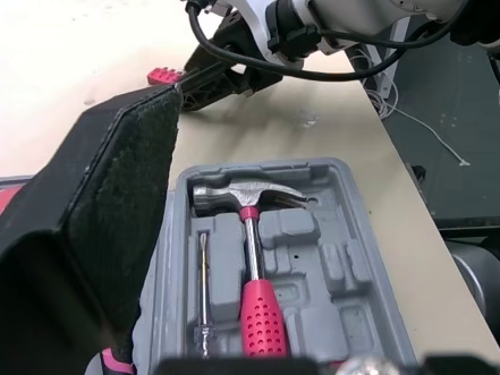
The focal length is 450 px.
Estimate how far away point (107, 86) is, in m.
0.43
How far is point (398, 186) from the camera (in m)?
0.35
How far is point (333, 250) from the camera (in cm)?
27.6
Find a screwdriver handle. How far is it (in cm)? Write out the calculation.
Position in the image: (263, 324)
Edges: (240, 320), (282, 316)
Apparent size = √((282 − 240)² + (320 − 316)²) = 42 px
Real size ≈ 2.2 cm
Depth = focal length × real size ÷ apparent size = 450 × 2.2 ÷ 42 = 23.6 cm
